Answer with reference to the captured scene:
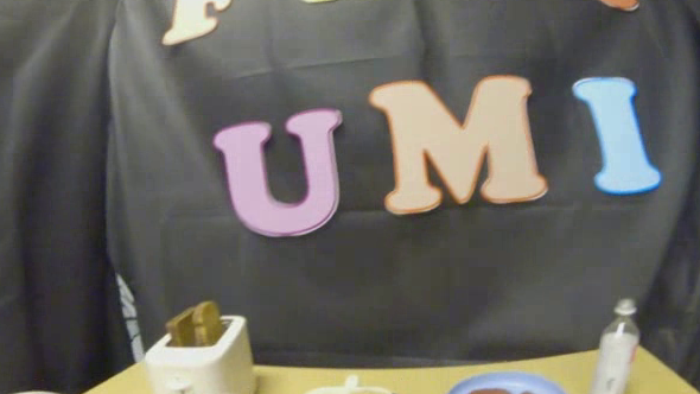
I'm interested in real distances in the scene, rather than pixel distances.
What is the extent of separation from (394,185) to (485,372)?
0.468 m

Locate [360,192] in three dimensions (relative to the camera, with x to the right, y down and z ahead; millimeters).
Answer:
(22, -11, 846)

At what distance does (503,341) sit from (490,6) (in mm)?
891

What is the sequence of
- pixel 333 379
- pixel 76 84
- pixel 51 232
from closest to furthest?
pixel 333 379, pixel 51 232, pixel 76 84

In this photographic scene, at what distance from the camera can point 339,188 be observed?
0.857 metres

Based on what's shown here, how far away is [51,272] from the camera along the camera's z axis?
2.456 feet

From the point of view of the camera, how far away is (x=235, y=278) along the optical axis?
89.5 centimetres

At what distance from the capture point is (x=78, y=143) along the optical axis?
882 millimetres

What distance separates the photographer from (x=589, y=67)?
74.0 cm

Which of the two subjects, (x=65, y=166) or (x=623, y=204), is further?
(x=65, y=166)

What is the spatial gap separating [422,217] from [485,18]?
579 millimetres

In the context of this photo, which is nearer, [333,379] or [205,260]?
[333,379]

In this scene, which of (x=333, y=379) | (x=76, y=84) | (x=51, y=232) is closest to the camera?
(x=333, y=379)

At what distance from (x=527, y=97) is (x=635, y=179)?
1.035 ft

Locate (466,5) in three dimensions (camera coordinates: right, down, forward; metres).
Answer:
(0.296, -0.550, 0.819)

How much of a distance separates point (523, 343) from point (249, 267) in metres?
0.667

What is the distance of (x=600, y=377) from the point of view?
0.429 meters

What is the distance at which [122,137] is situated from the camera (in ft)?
3.109

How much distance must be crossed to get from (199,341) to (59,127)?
799mm

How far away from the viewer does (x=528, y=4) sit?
78.2 centimetres

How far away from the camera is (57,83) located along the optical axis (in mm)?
821

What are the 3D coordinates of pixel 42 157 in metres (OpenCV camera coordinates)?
(-0.778, -0.156, 0.771)
